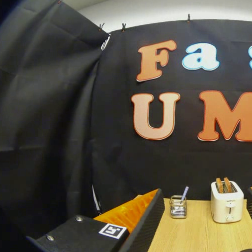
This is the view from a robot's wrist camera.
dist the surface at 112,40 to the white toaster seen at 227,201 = 1366 mm
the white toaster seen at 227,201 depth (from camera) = 431 mm
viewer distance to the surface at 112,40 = 1140 mm
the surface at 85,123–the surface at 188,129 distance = 641 mm
